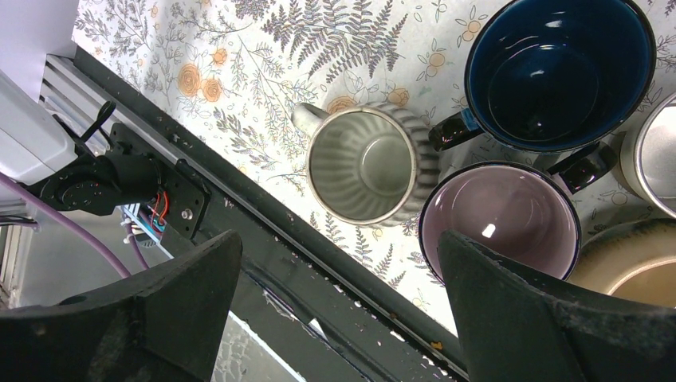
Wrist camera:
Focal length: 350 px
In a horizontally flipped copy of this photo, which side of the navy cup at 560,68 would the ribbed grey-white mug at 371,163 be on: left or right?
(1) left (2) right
2
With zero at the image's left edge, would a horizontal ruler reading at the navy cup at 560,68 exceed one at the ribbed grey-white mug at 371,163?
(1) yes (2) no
1
